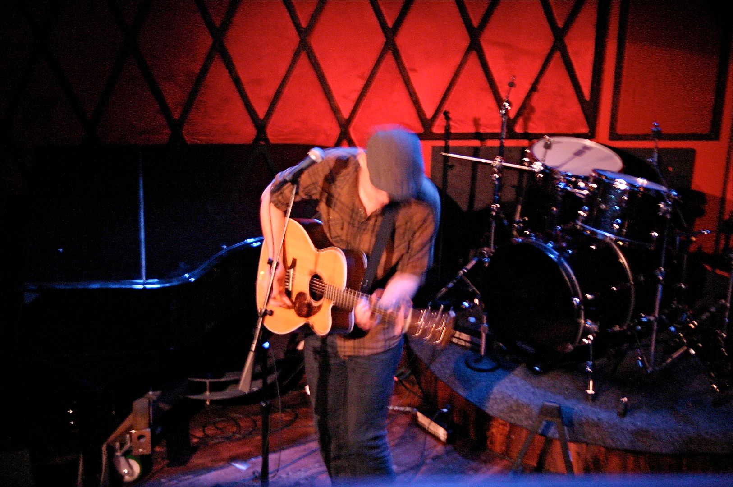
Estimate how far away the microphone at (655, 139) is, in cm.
428.5
